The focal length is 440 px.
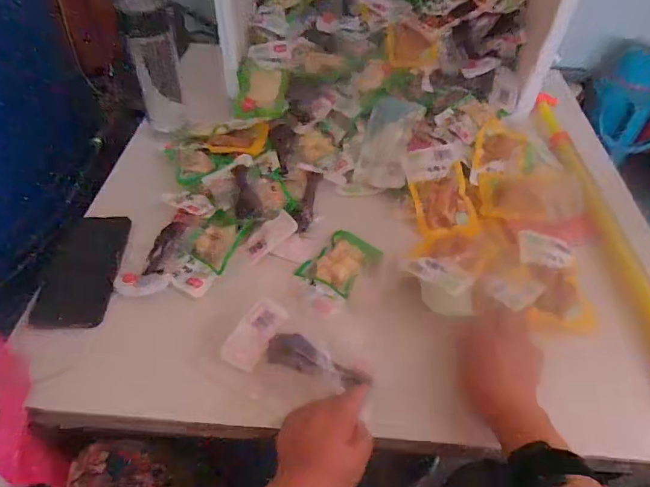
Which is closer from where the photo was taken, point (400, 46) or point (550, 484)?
point (550, 484)

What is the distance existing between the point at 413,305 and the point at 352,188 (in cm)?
21.6

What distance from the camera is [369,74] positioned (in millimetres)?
732

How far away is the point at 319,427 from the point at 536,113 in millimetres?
621

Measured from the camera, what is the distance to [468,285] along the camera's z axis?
1.678 feet

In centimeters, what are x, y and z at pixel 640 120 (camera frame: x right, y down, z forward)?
(74.7, -29.1, 104.3)

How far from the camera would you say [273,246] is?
0.565 meters

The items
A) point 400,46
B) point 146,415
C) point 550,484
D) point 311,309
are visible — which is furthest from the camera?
point 400,46

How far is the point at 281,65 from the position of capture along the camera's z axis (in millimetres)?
742

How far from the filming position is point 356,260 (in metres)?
0.543

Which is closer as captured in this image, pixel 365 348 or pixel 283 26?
pixel 365 348

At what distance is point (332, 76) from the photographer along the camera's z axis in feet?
2.447

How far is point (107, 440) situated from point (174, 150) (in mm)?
414

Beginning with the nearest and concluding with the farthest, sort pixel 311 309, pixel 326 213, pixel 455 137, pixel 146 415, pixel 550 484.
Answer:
1. pixel 550 484
2. pixel 146 415
3. pixel 311 309
4. pixel 326 213
5. pixel 455 137

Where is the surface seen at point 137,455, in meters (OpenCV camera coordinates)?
(-0.177, 0.201, 0.418)

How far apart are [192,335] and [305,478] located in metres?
0.193

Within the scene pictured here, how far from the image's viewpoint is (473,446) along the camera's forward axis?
398 millimetres

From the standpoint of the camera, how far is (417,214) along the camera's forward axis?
0.605 m

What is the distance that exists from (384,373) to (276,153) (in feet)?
1.234

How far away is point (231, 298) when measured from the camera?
1.644ft

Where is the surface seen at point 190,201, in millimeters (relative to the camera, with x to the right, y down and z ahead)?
(-183, -58, 600)

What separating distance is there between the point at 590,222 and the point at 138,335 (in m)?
0.601

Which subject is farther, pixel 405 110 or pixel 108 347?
pixel 405 110
